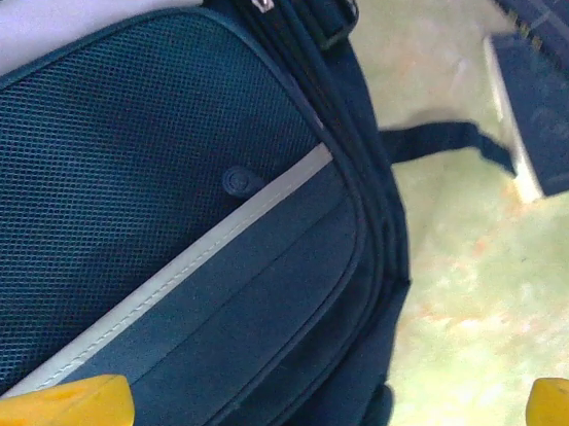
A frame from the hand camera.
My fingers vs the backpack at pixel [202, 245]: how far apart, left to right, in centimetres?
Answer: left 5.6 cm
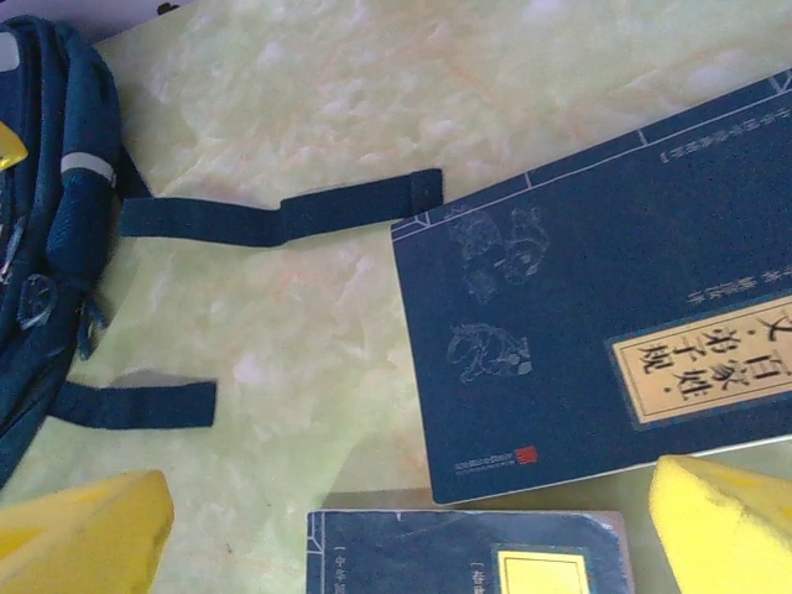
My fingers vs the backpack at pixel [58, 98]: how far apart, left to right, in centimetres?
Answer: left 23.7 cm
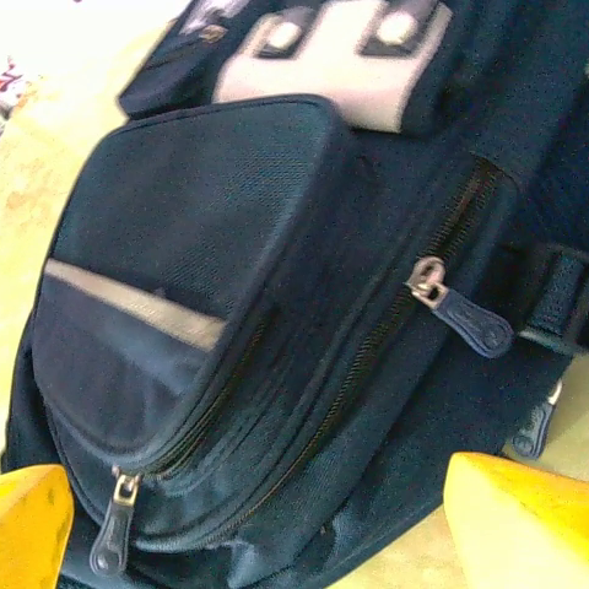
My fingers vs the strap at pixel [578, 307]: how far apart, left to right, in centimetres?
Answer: right 10.6 cm
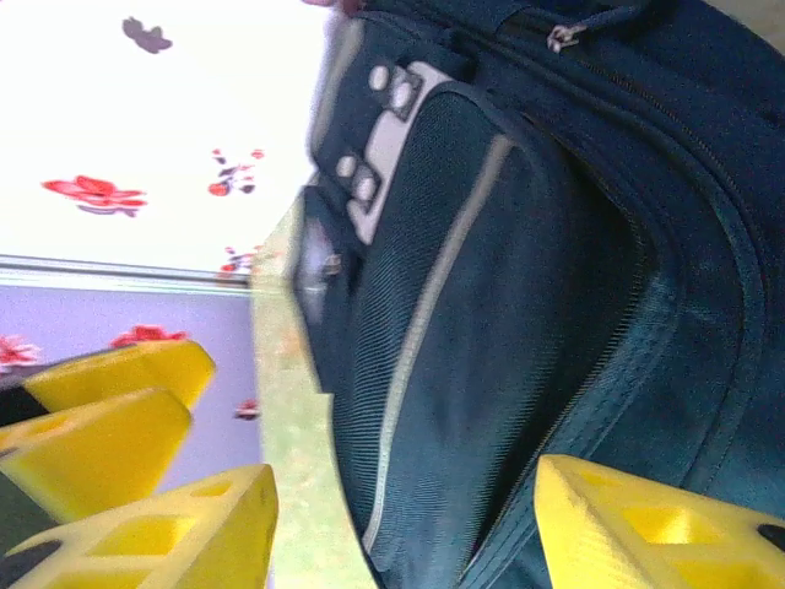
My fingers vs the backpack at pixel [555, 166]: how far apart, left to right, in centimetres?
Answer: right 5.9 cm
